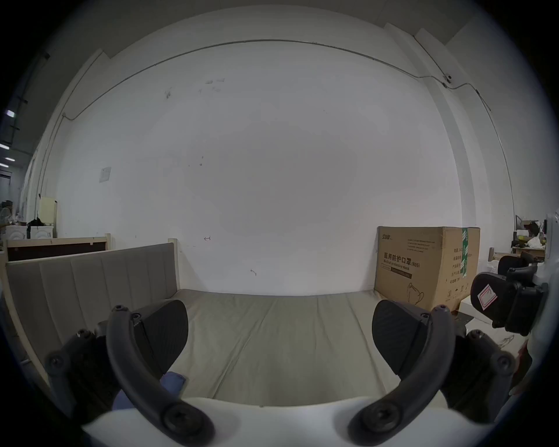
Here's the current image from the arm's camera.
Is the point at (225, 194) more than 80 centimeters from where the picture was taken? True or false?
True

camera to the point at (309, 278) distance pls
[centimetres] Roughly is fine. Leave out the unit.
110

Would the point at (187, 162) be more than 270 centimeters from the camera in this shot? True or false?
False

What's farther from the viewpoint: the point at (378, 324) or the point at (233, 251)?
point at (233, 251)

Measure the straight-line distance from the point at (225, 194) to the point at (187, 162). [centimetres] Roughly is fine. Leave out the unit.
43

